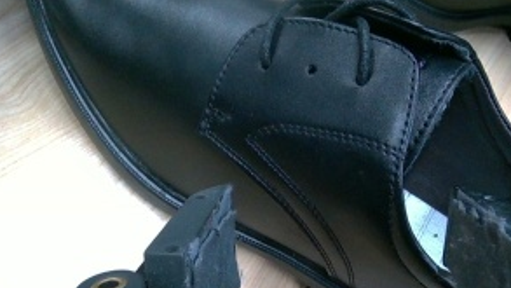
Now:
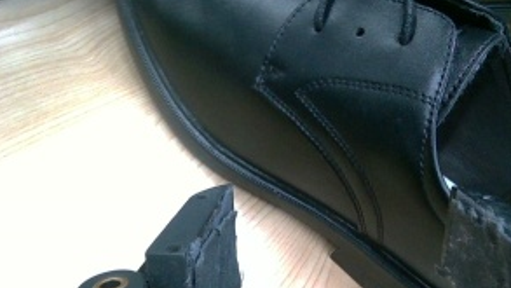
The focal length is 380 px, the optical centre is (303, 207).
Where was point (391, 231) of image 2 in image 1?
[362, 279]
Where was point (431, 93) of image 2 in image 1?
[395, 143]
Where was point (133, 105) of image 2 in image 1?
[71, 146]
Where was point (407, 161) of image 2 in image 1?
[373, 216]
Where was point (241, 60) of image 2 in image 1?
[183, 101]
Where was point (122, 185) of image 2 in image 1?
[66, 244]
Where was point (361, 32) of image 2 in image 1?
[313, 69]
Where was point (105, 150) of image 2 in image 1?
[42, 206]
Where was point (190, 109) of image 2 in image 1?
[134, 150]
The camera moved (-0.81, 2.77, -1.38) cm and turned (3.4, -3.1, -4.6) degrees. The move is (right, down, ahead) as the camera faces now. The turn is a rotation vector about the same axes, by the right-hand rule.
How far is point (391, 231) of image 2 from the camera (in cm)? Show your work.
In image 1: (362, 279)
Lens distortion: small
With the camera's turn undone = (362, 279) rotated by (-3.4, 3.1, 4.6) degrees = (377, 309)
Shift in y = 309 - 231 = 78 px
Pixels from centre = 309 - 207 = 102 px
Depth = (focal length * move down - pixels from centre * move ahead) / shift = (380 * 2.77 - 102 * (-1.38)) / 78 = (1052.6 - (-140.76)) / 78 = 1193.36 / 78 = 15.3 cm
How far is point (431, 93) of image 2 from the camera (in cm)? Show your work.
In image 1: (395, 143)
Lens distortion: small
With the camera's turn undone = (395, 143) rotated by (-3.4, 3.1, 4.6) degrees = (420, 174)
Shift in y = 174 - 93 = 81 px
Pixels from centre = 174 - 207 = -33 px
Depth = (focal length * move down - pixels from centre * move ahead) / shift = (380 * 2.77 - (-33) * (-1.38)) / 81 = (1052.6 - 45.54) / 81 = 1007.06 / 81 = 12.4 cm
